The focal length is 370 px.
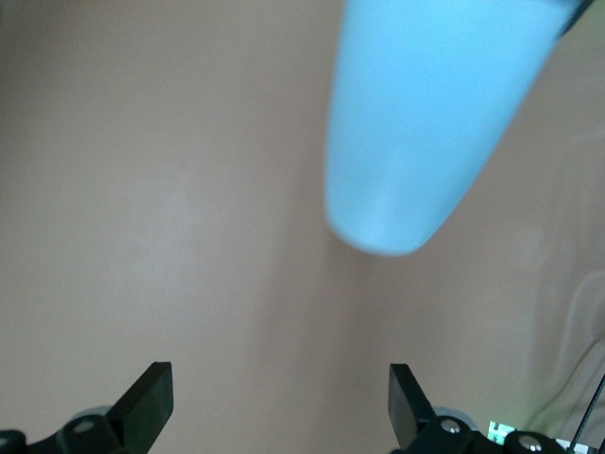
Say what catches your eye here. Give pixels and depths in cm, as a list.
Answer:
- cup (424,123): 20.3 cm

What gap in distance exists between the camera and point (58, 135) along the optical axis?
49.3 cm

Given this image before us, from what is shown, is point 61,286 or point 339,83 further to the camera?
point 61,286

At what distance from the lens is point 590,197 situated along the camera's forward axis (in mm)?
643

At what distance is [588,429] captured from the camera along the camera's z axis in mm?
642

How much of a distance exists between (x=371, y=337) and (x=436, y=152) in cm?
41.7

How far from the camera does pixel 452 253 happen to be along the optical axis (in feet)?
1.954

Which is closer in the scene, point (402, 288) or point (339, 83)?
point (339, 83)

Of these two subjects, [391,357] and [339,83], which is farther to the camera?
[391,357]

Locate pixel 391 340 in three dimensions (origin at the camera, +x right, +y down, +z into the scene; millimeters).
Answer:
(136, 172, 577)

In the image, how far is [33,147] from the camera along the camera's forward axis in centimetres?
48.8

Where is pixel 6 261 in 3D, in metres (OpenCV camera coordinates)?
(-0.398, 0.040, 0.483)

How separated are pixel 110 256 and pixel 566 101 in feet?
2.571

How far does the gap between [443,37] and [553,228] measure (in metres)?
0.588

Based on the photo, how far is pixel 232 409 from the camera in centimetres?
53.4

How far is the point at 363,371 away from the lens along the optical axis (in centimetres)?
56.9

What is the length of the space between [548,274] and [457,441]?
2.144 feet

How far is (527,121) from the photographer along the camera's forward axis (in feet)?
2.036
